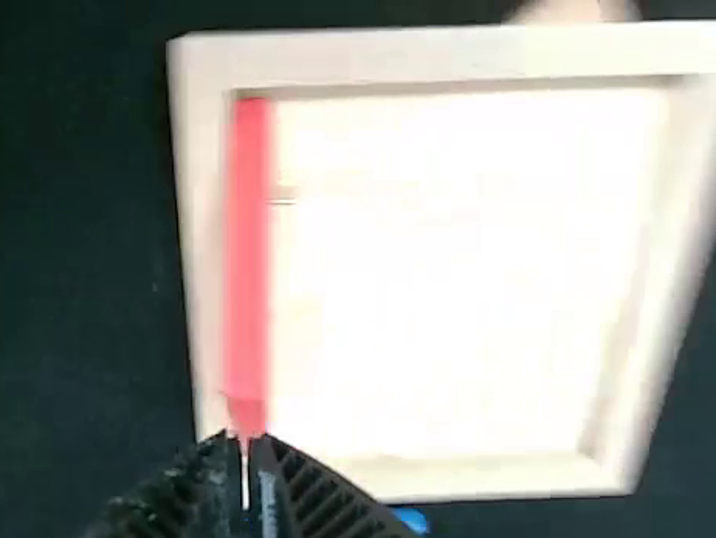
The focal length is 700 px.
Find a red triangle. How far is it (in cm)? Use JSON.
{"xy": [247, 264], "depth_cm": 17.0}
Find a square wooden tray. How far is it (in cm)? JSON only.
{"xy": [428, 59], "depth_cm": 15.7}
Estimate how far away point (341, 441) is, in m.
0.20
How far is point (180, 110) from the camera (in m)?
0.16
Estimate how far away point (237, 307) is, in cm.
17.2
